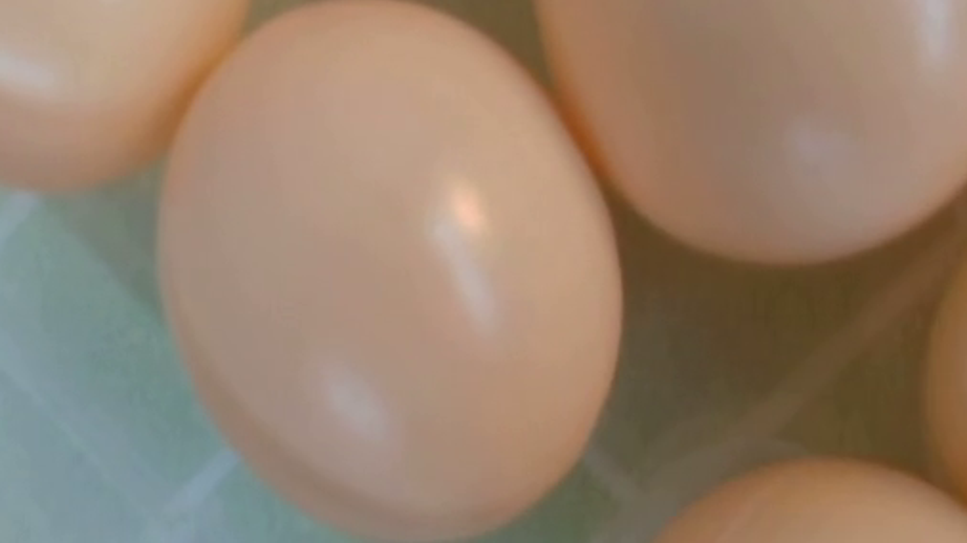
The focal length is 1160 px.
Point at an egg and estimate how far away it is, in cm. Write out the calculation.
Location: (394, 276)
Endpoints: (275, 22), (505, 520)
Size in pixels = sqrt((505 - 275)**2 + (520 - 22)**2) = 549 px
True size ~ 5.1 cm
Depth = focal length * true size / size in pixels = 1160 * 5.1 / 549 = 10.8 cm
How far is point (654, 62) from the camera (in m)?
0.098
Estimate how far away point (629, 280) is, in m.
0.141
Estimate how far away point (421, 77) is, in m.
0.101
